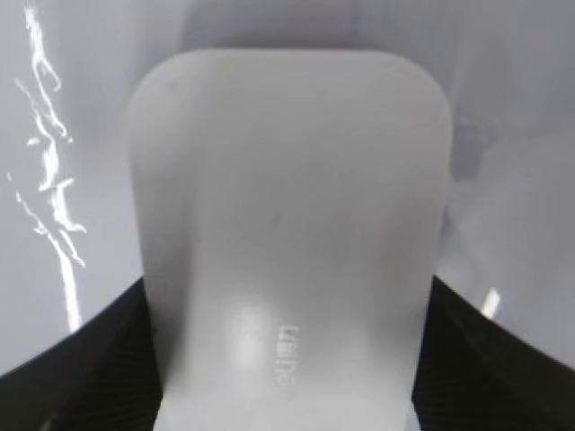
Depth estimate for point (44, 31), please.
12.9 cm

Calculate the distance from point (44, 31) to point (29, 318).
12.0 cm

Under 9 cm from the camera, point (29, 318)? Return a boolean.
false

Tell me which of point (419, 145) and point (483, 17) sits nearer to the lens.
point (419, 145)

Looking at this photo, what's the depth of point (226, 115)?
8.6 cm

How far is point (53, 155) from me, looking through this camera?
14.7 cm

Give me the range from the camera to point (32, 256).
17.0 cm

